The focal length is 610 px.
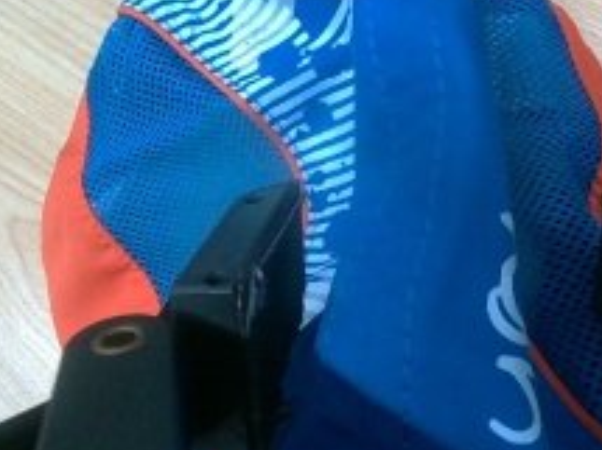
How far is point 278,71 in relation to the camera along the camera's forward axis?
14.4cm

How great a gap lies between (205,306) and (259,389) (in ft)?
0.044

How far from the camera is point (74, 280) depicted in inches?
7.19

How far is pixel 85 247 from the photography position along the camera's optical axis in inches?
7.10

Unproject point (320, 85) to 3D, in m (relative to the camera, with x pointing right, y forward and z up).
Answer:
(0.005, 0.133, 0.031)

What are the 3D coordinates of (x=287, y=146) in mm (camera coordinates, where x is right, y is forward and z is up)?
(-3, 138, 18)

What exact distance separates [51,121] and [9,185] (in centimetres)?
2.6

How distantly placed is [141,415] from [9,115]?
0.200 metres

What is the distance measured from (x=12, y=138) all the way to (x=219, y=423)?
18.2 cm

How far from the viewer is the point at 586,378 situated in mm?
90

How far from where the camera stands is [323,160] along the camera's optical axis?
0.418 ft

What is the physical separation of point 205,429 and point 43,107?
0.181m

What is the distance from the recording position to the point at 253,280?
7.6cm

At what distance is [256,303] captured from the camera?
7.6 centimetres

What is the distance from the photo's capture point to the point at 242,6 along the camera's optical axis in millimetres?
153

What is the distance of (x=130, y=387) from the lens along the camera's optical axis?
0.064 meters

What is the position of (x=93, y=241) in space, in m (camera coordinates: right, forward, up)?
(-0.056, 0.179, -0.004)

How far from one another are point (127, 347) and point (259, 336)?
16 millimetres
